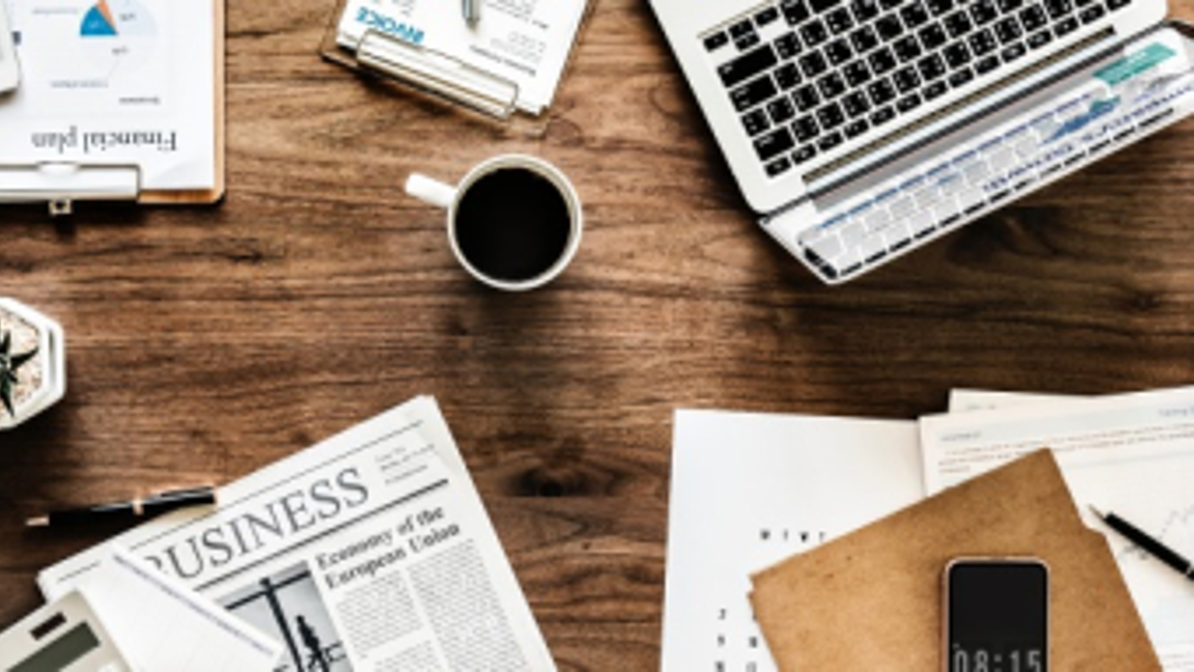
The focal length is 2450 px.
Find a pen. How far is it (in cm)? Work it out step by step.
Pixel: (131, 509)
Endpoints: (29, 523), (215, 495)
Size in the image = sqrt((215 - 29)**2 + (523 - 495)**2) = 188 px
Actual size ~ 12.6 cm
Distance = focal length * actual size / size in the image = 2450 * 12.6 / 188 = 164.2 cm
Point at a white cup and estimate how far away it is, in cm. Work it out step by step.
Pixel: (481, 173)
Endpoints: (407, 180), (579, 243)
Size in the image = sqrt((579 - 407)**2 + (243 - 180)**2) = 183 px
Actual size ~ 11.9 cm
Distance = focal length * actual size / size in the image = 2450 * 11.9 / 183 = 159.3 cm
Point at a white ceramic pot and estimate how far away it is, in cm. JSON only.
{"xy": [40, 362], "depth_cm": 160.1}
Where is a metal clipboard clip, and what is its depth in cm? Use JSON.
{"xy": [57, 183], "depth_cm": 164.1}
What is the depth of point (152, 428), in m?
1.66
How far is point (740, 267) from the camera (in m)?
1.65
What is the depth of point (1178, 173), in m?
1.65
